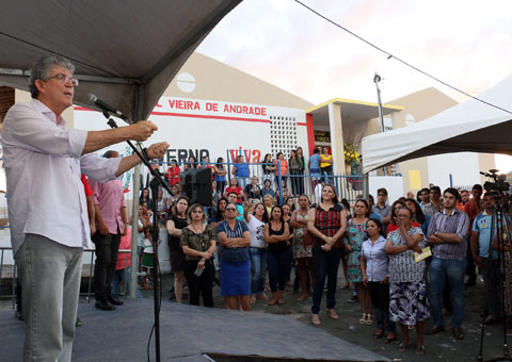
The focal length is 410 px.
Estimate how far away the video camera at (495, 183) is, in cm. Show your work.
Endpoints: (483, 185), (511, 185)
Actual span ~ 30.0 cm
Span in pixels = 511 - 483 = 28 px
Depth = focal length * actual span / span in pixels = 410 * 30.0 / 28 = 439.3 cm
